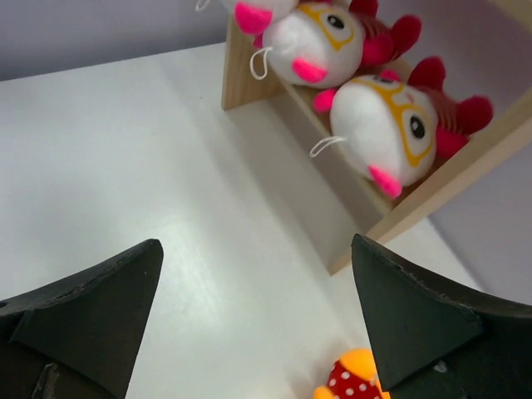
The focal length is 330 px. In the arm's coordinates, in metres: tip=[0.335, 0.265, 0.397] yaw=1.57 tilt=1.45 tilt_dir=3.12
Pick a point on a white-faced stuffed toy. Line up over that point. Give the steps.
White-faced stuffed toy: at (383, 120)
Where the gripper would land: (205, 357)
Error right in the image ≈ 0.129 m
Error up in the image ≈ 0.165 m
Image right, in the arm's axes = (cos(yaw), sin(yaw)) = (cos(1.57), sin(1.57)) = (0.001, 1.000)
Image up, in the arm's axes = (-sin(yaw), cos(yaw)) = (-1.000, 0.001)
Move = error right × image right + error up × image up = 0.129 × (0.001, 1.000) + 0.165 × (-1.000, 0.001) = (-0.165, 0.129) m
Target = tip + move = (0.335, 0.265) + (-0.165, 0.129) = (0.170, 0.394) m
Distance to move = √((-0.165)² + 0.129²) = 0.209 m
Already lined up (within 0.02 m)? 0.209 ≥ 0.02, so no
